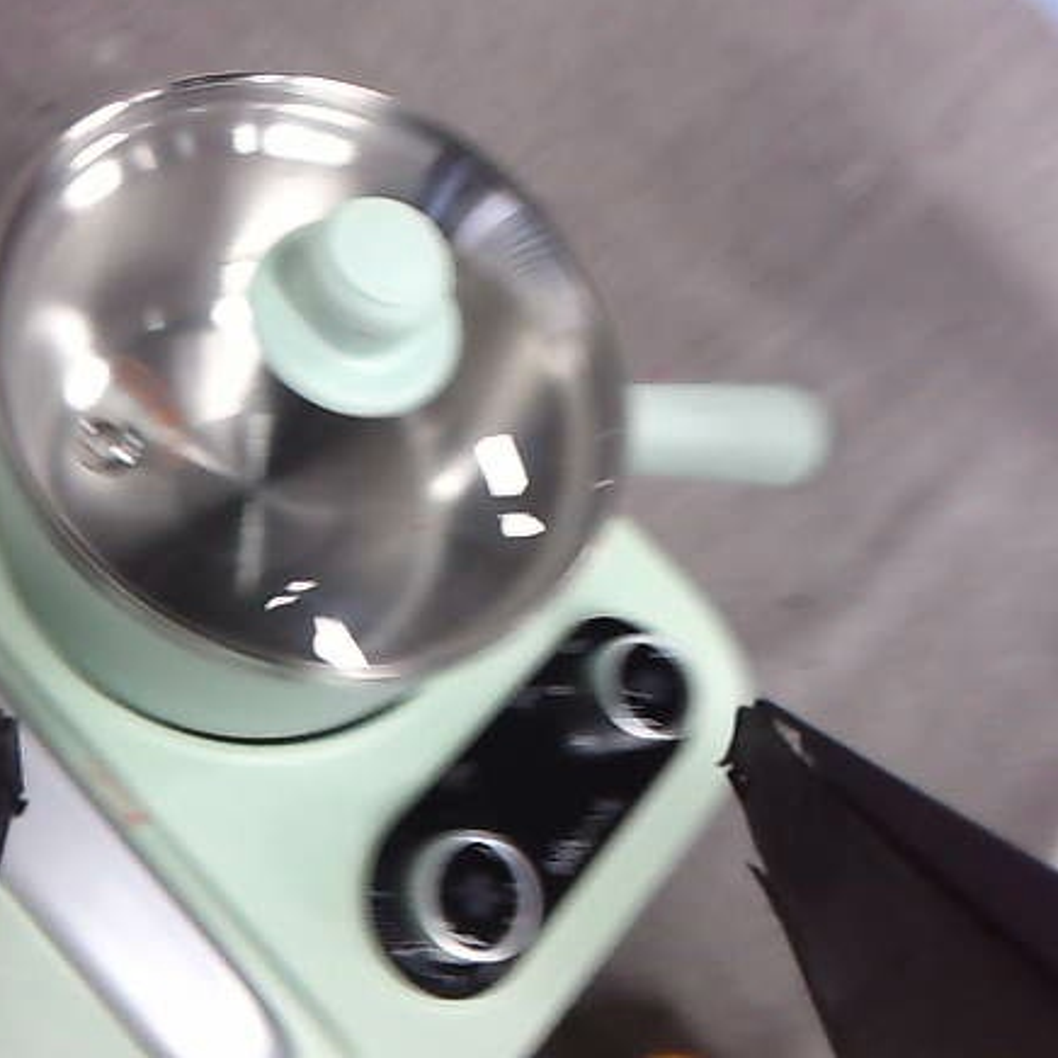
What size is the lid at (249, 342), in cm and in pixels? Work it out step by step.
Physical size ≈ 15.6 cm
Edge pixels: (13, 197), (583, 548)
Size in pixels = √((583 - 13)² + (548 - 197)²) = 669 px
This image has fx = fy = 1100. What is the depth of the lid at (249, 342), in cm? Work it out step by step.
Depth = focal length × physical size / size in pixels = 1100 × 15.6 / 669 = 25.7 cm
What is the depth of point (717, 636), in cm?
37.4
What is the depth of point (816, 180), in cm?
55.7
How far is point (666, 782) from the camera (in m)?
0.34
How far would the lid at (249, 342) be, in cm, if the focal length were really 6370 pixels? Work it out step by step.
Depth = focal length × physical size / size in pixels = 6370 × 15.6 / 669 = 148.5 cm
